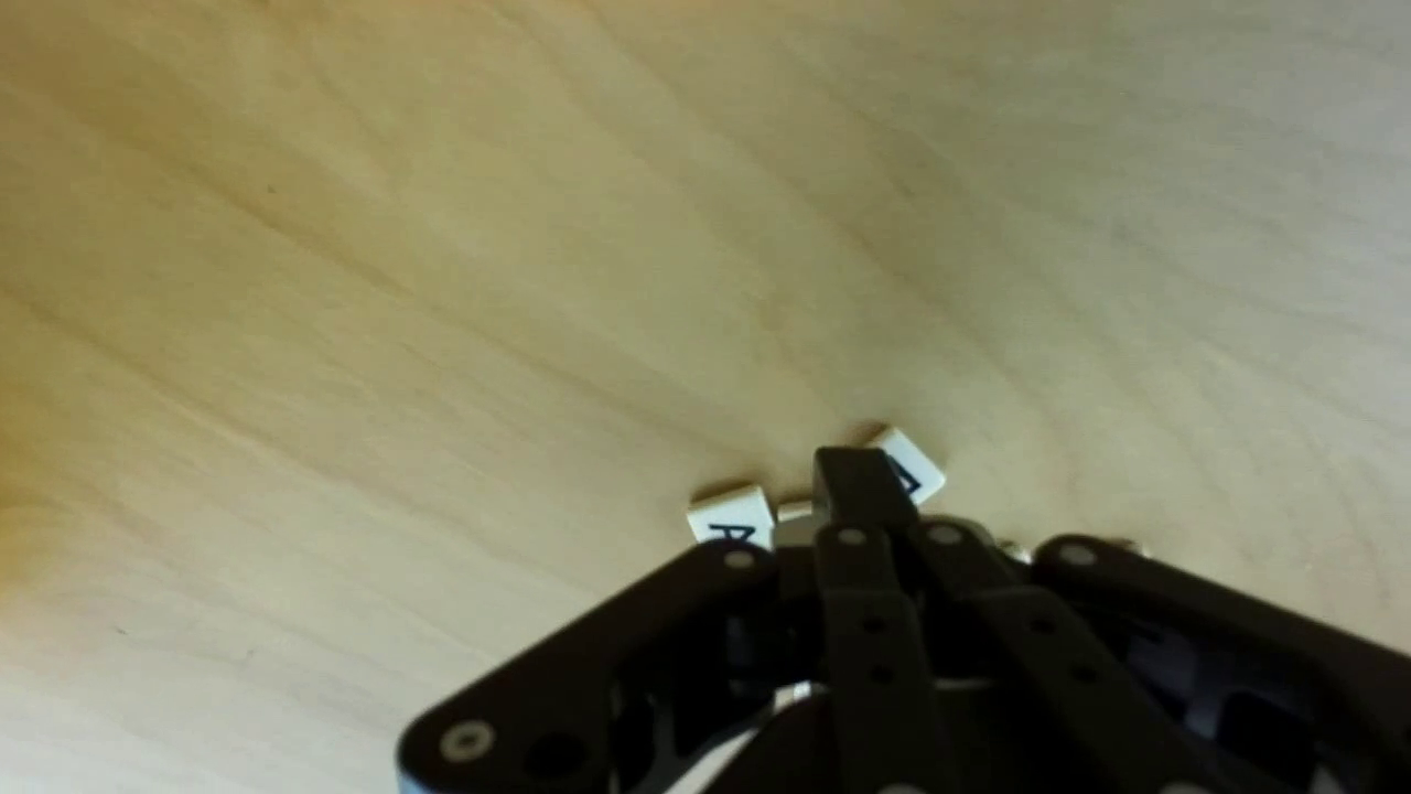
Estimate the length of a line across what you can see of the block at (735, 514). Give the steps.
Physical size ≈ 2.0 cm
Edges: (688, 509), (773, 518)
Size in the image = √((773 - 688)² + (518 - 509)²) = 85 px
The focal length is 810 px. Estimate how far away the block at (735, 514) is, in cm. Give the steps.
Depth = focal length × physical size / size in the image = 810 × 2.0 / 85 = 19.1 cm
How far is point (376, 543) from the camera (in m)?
0.207
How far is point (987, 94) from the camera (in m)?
0.151
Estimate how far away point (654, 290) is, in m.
0.172
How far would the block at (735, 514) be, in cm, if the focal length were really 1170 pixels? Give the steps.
Depth = focal length × physical size / size in the image = 1170 × 2.0 / 85 = 27.5 cm
